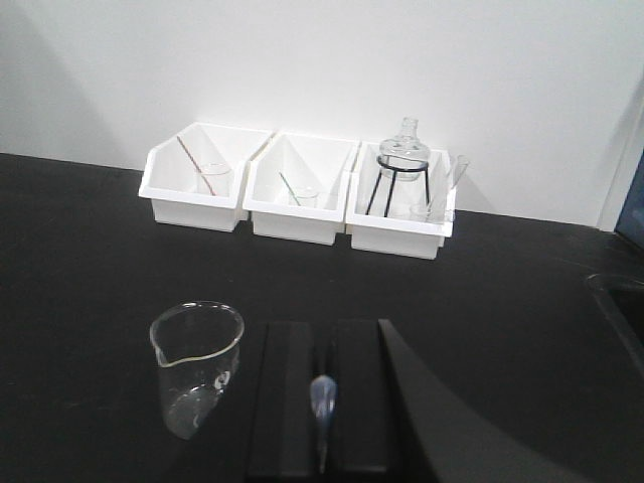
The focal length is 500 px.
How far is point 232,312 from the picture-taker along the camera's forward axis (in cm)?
44.0

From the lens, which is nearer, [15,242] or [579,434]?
[579,434]

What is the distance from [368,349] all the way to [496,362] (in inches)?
19.68

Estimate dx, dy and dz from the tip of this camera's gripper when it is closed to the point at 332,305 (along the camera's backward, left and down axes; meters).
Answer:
(-0.500, -0.014, 0.069)

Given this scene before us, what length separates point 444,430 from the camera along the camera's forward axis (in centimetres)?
7.7

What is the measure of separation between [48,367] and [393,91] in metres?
0.648

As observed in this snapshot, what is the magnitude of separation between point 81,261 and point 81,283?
0.056 metres

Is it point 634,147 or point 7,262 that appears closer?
point 7,262

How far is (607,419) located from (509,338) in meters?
0.129

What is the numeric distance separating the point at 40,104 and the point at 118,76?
17.5cm

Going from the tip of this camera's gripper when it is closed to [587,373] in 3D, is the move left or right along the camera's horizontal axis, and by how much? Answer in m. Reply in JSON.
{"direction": "right", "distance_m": 0.289}

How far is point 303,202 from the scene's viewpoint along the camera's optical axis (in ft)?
2.579

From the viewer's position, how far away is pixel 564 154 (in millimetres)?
856

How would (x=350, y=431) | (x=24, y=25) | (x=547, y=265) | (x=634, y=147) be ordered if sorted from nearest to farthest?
1. (x=350, y=431)
2. (x=547, y=265)
3. (x=634, y=147)
4. (x=24, y=25)

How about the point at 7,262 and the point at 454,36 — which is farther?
the point at 454,36

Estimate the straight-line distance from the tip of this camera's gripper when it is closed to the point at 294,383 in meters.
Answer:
0.029

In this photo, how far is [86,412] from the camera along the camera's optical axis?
1.457 ft

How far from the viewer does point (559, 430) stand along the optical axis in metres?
0.469

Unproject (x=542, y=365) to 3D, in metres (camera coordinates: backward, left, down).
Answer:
(-0.549, -0.244, 0.153)

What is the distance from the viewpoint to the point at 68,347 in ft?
1.693

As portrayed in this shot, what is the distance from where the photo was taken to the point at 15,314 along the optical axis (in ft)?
1.829

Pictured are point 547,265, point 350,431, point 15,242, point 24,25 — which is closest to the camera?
point 350,431

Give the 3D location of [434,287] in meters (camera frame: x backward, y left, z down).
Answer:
(-0.677, -0.154, 0.083)

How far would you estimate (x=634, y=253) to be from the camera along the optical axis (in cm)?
81.9

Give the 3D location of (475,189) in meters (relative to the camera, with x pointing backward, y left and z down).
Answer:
(-0.906, -0.282, -0.067)

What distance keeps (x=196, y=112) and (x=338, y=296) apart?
48.0cm

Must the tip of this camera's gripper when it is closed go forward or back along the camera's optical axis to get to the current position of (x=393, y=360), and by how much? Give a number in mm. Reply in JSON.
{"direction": "back", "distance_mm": 24}
